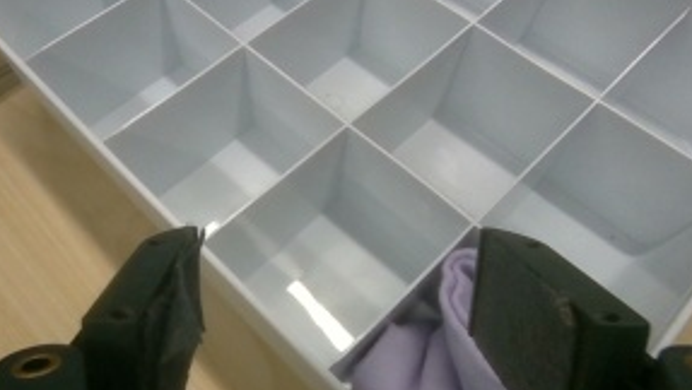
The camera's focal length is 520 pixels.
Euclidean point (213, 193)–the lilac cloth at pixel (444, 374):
13.7 cm
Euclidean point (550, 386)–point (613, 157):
18.0 cm
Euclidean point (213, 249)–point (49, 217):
11.0 cm
